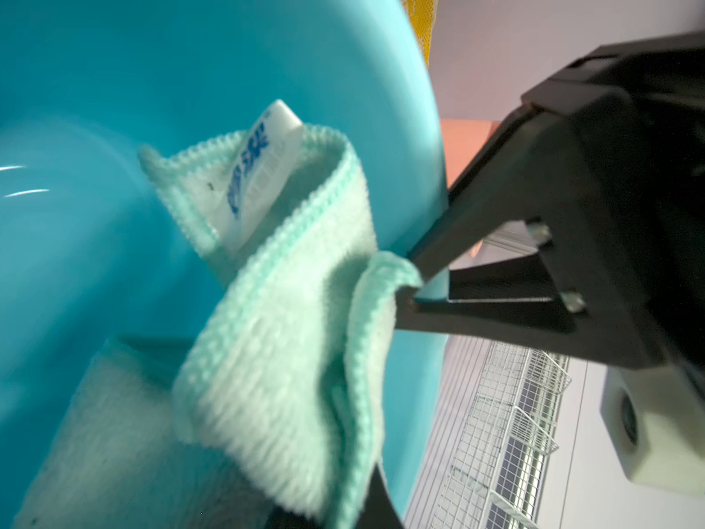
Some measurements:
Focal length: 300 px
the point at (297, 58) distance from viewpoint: 70 mm
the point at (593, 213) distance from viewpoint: 77 mm
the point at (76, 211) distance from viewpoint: 114 mm
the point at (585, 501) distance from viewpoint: 580 mm
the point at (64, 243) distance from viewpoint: 114 mm
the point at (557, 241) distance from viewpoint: 82 mm
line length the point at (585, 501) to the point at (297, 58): 800 mm
